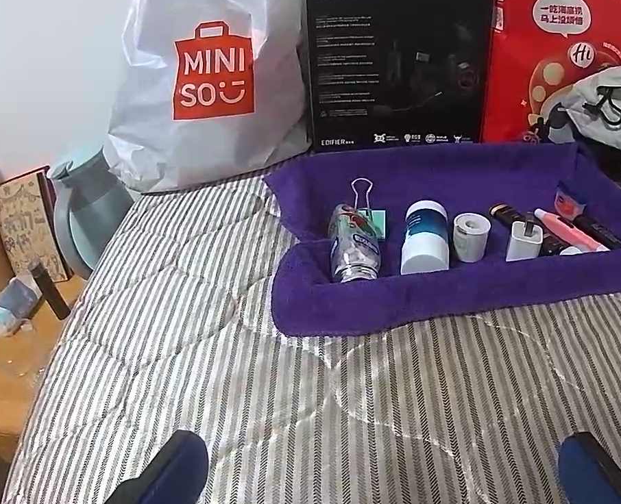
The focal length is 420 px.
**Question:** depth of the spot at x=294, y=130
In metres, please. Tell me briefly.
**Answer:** In this image, the depth of the spot at x=294, y=130 is roughly 0.498m.

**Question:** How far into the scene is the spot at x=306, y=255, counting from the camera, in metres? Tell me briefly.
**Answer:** The range from the camera to the spot at x=306, y=255 is 0.300m.

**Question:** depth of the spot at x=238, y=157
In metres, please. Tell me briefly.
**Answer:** Along the camera's viewing axis, the spot at x=238, y=157 is 0.468m out.

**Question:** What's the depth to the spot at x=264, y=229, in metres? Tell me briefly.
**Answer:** The camera is separated from the spot at x=264, y=229 by 0.410m.

